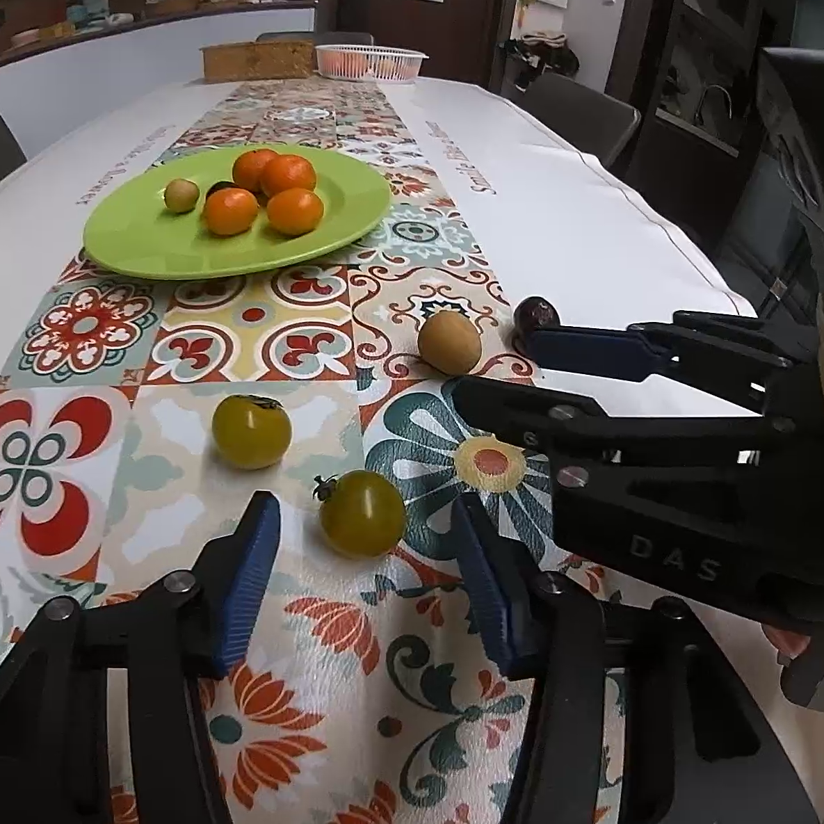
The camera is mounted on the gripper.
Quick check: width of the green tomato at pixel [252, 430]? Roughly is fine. About 3cm.
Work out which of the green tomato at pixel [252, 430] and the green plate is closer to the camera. The green tomato.
